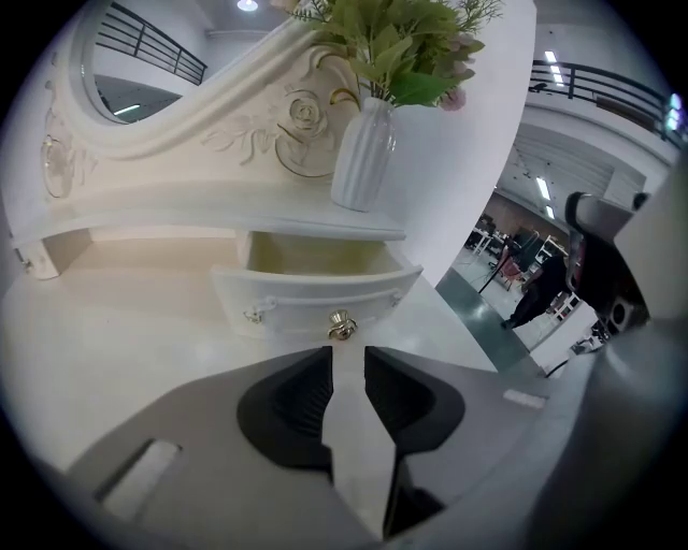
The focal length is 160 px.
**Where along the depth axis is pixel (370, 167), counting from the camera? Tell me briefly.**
The estimated depth of pixel (370, 167) from the camera is 15.3 centimetres.

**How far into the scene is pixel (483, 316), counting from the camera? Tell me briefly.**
Looking through the camera, pixel (483, 316) is about 159.2 centimetres away.

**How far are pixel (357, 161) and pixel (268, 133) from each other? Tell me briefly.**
The distance separating pixel (357, 161) and pixel (268, 133) is roughly 12.7 centimetres.

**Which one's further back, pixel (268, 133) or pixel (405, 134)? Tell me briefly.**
Between pixel (268, 133) and pixel (405, 134), the one lying at greater depth is pixel (405, 134).

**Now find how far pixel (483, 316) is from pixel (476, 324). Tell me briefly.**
Pixel (476, 324) and pixel (483, 316) sit about 33.5 centimetres from each other.

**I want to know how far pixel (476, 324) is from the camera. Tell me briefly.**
The estimated depth of pixel (476, 324) from the camera is 140.7 centimetres.

